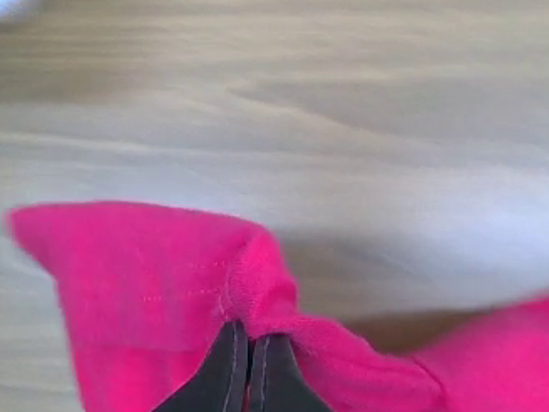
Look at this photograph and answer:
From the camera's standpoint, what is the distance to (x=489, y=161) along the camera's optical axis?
31.3cm

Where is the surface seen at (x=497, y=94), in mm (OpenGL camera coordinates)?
(107, 53, -316)

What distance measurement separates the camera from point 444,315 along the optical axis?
1.009ft

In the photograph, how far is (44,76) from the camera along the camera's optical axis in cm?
31.6

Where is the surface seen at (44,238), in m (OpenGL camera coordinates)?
(-0.108, -0.016, -0.307)

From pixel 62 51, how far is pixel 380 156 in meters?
0.16

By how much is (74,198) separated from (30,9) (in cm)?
9.2

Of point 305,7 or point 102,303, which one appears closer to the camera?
point 102,303

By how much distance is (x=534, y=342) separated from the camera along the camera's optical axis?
0.29 meters

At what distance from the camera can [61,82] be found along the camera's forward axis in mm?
316

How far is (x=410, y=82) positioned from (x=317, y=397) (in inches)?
9.58

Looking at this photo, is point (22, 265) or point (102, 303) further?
point (22, 265)

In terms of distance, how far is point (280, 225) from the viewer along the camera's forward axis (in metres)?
0.31

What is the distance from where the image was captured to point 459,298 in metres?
0.31

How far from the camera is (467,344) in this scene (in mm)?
302

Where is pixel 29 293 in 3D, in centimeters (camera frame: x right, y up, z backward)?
(-11.6, -4.2, -30.8)

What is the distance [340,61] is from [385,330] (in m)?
0.13

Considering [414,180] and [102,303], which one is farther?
[414,180]

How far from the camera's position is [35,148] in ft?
1.03

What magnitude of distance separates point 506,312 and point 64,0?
0.842 ft

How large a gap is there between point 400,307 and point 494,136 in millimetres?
93
